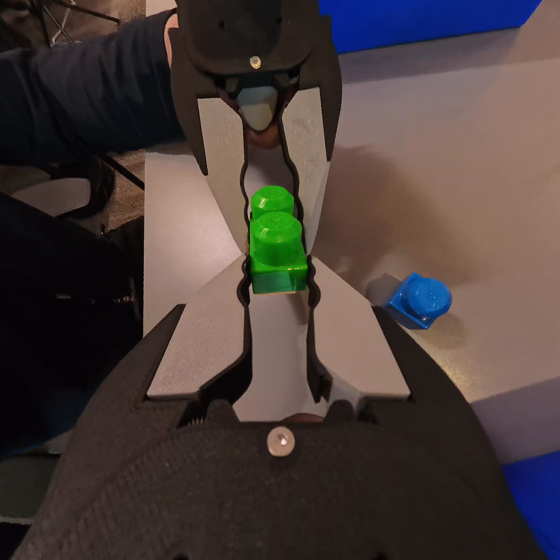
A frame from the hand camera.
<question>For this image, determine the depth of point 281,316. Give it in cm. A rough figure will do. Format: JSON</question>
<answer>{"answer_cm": 23}</answer>
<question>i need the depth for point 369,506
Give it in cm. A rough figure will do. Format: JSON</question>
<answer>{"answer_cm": 4}</answer>
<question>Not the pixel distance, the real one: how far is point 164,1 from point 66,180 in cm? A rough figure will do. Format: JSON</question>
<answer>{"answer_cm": 37}</answer>
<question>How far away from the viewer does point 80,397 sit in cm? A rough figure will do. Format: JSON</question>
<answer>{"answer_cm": 35}</answer>
